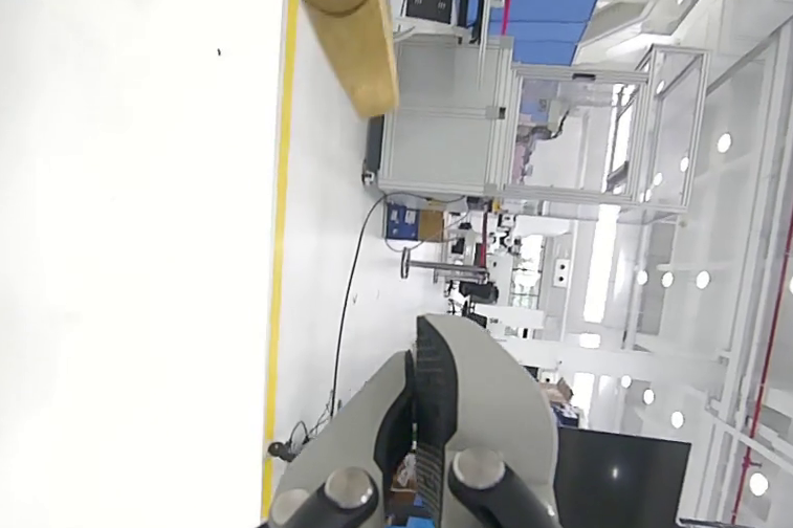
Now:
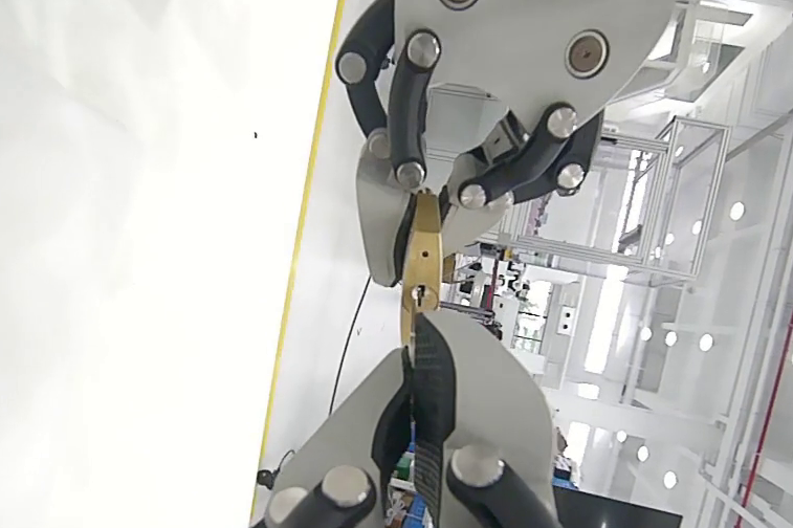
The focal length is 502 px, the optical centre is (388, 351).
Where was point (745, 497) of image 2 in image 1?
[752, 428]
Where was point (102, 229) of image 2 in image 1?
[81, 145]
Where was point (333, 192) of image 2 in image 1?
[312, 155]
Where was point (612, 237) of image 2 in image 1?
[600, 177]
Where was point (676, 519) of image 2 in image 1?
[685, 448]
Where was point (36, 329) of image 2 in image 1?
[27, 241]
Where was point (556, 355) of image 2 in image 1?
[554, 308]
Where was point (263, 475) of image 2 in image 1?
[275, 446]
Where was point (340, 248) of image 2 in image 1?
[326, 219]
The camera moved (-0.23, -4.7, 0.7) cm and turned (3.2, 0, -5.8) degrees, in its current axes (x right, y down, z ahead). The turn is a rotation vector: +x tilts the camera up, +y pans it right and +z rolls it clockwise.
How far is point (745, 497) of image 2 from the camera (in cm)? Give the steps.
Same point in image 1: (752, 428)
Lens distortion: too large to triangulate
Depth by eye ≈ 552.2 cm
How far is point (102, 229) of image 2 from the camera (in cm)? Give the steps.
Same point in image 1: (81, 145)
Lens distortion: too large to triangulate
Depth by eye ≈ 25.1 cm
